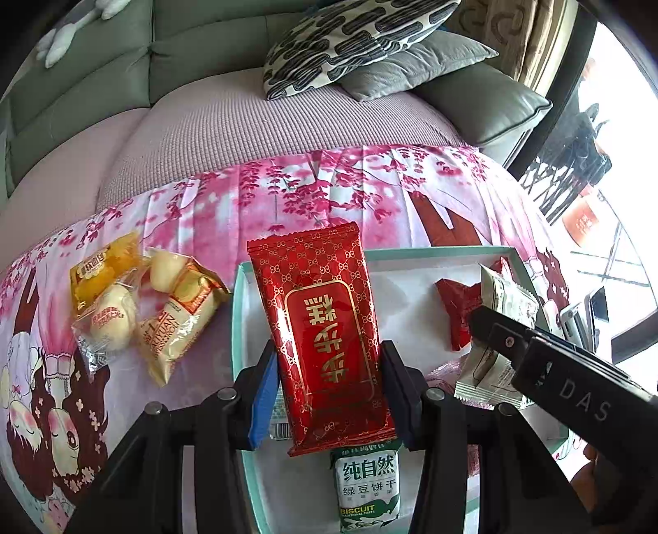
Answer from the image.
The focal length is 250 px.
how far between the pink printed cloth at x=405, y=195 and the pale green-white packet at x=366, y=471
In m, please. 0.291 m
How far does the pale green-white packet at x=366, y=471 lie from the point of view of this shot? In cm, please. 12.4 cm
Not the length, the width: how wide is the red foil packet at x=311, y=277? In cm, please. 4.7 cm
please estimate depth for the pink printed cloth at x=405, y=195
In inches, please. 11.5 in
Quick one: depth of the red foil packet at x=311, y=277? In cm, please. 12.2 cm
